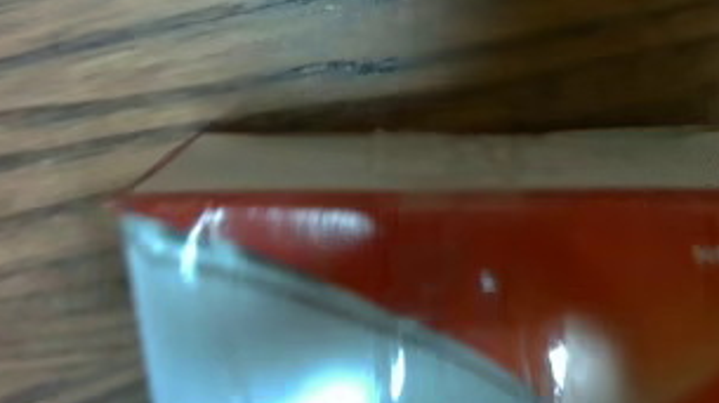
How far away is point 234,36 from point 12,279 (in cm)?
5.1

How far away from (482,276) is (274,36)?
1.71 inches

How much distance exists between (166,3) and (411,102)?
33 mm

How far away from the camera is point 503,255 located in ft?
0.235

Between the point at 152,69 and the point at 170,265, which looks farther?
the point at 152,69

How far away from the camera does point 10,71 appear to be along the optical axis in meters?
0.104

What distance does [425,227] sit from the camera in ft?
0.236

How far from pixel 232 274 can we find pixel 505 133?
41 millimetres

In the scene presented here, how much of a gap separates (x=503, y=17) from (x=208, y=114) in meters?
0.040

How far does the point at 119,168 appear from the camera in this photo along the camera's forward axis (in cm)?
10.8

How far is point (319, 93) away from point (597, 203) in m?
0.043

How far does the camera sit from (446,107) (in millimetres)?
97

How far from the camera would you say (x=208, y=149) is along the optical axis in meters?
0.095

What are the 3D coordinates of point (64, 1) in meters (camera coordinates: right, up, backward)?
(-0.037, 0.025, -0.099)

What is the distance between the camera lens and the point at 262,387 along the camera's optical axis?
80 millimetres

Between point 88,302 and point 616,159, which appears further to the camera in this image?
point 88,302

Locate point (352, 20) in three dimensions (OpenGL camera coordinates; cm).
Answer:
(-0.1, 2.3, -9.5)

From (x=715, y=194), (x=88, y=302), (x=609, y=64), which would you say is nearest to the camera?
(x=715, y=194)

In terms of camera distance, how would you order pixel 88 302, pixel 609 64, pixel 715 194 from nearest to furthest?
pixel 715 194, pixel 609 64, pixel 88 302

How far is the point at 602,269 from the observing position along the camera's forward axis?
0.231ft

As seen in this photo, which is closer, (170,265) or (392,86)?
(170,265)

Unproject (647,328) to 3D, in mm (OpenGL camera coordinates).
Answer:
(28, -12, -72)

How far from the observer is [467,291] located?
0.073 m
